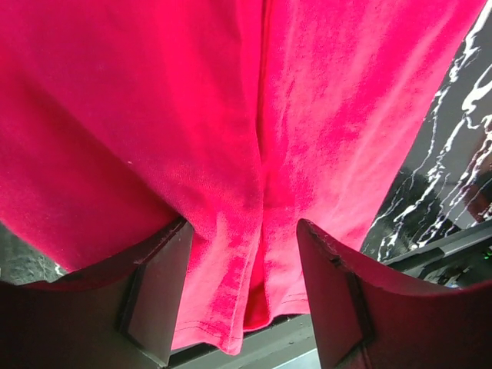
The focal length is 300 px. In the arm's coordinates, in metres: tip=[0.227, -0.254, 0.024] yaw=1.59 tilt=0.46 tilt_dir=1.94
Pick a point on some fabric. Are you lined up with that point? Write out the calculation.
Fabric: pixel (243, 117)
Going straight down, the gripper lands at: (243, 226)
Error right in the picture ≈ 0.001 m
Error up in the picture ≈ 0.058 m
Picture right, in the arm's axes = (cos(yaw), sin(yaw)) = (cos(1.59), sin(1.59)) = (-0.019, 1.000)
Picture up, in the arm's axes = (-sin(yaw), cos(yaw)) = (-1.000, -0.019)
Move = error right × picture right + error up × picture up = 0.001 × (-0.019, 1.000) + 0.058 × (-1.000, -0.019) = (-0.058, 0.000) m
New position = tip + move = (0.227, -0.254) + (-0.058, 0.000) = (0.169, -0.254) m
Distance to move = √((-0.058)² + 0.000²) = 0.058 m
Lined up (within 0.02 m)? 0.058 ≥ 0.02, so no
